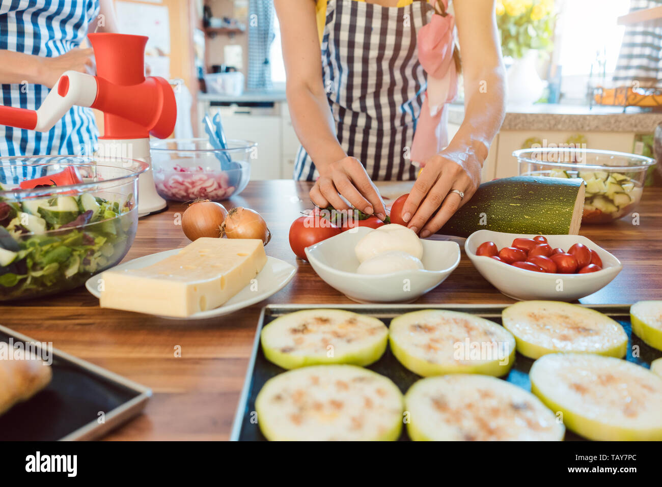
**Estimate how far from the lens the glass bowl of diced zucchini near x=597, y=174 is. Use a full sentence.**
From the viewpoint of this photo, the glass bowl of diced zucchini near x=597, y=174 is 911 mm away.

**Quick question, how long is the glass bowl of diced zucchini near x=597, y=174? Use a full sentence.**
At its longest, the glass bowl of diced zucchini near x=597, y=174 measures roughly 199 mm.

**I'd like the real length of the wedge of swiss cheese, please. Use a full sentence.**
The longest measurement of the wedge of swiss cheese is around 160 mm.

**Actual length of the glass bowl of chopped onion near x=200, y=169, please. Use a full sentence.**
The estimated length of the glass bowl of chopped onion near x=200, y=169 is 160 mm.

